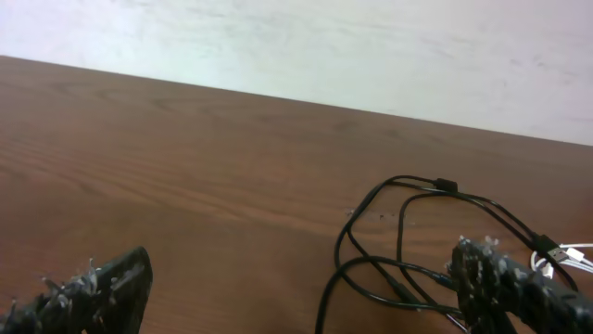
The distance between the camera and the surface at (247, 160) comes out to 412 millimeters.
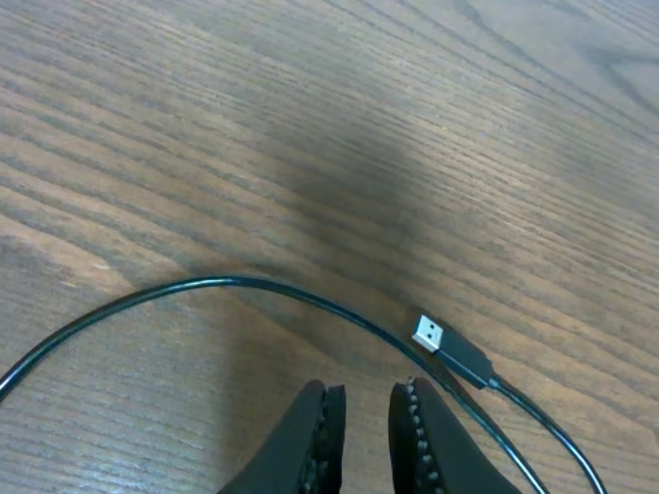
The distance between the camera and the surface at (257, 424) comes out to 176 millimeters.
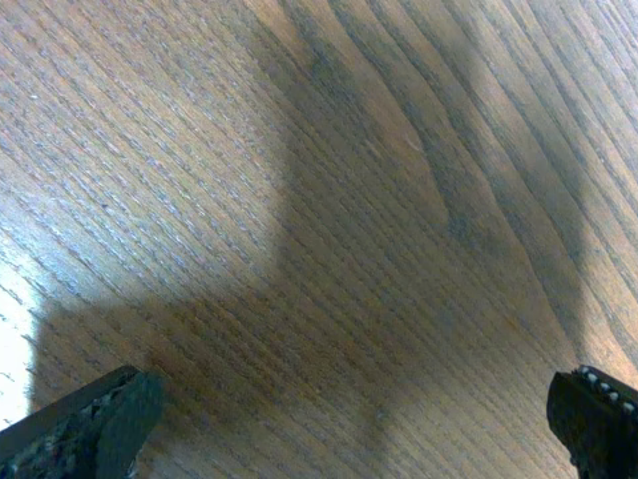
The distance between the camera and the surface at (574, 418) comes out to 84 millimeters.
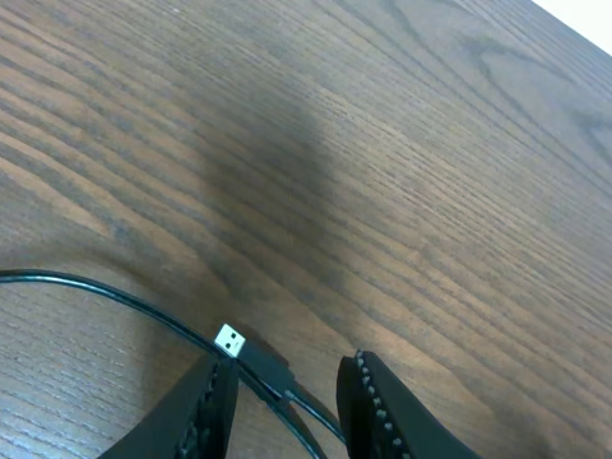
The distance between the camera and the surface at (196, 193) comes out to 208 millimeters.
